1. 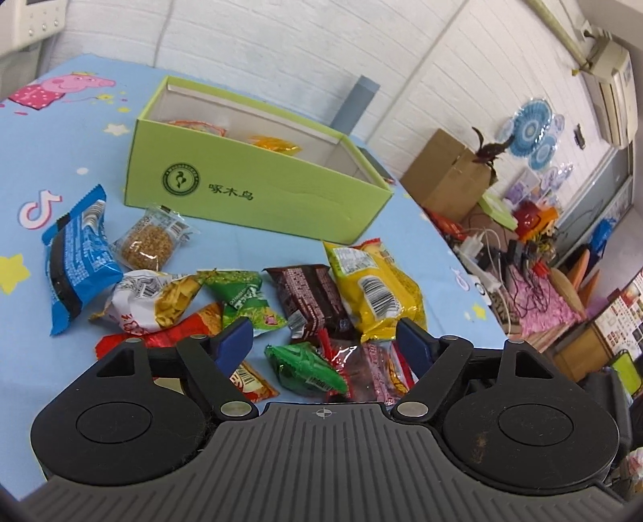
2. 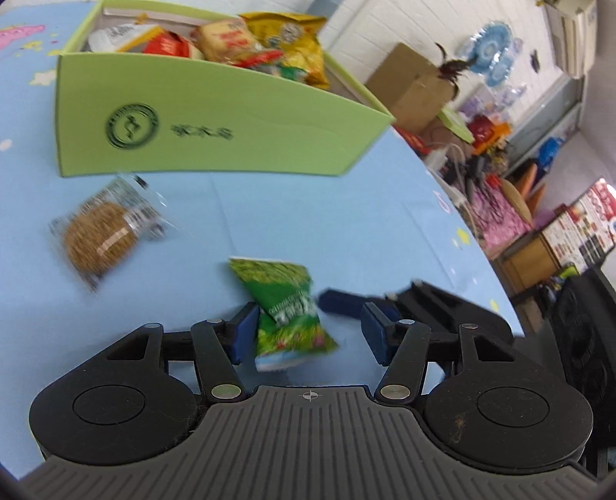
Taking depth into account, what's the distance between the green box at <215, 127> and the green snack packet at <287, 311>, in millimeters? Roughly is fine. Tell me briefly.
~131 mm
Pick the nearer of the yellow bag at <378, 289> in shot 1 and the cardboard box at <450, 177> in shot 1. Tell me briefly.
Should be the yellow bag.
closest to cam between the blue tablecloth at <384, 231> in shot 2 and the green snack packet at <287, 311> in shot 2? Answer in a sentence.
It's the green snack packet.
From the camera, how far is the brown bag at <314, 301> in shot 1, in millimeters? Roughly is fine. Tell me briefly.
Estimated at 247 mm.
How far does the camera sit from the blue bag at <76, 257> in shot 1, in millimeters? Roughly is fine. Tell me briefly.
Somewhere near 142 mm.
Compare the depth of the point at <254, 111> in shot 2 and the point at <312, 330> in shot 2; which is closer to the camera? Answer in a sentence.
The point at <312, 330> in shot 2 sits closer.
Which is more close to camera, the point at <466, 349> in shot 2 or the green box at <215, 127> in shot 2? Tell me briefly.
the point at <466, 349> in shot 2
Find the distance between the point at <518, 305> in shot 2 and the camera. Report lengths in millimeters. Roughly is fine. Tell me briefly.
2083 mm or so.
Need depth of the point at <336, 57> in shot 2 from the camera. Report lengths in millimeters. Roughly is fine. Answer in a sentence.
Its depth is about 735 mm.
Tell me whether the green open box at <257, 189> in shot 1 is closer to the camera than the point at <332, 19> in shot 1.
yes
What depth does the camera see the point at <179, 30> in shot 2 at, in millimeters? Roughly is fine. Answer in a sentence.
The camera is 211 mm from the point at <179, 30> in shot 2.
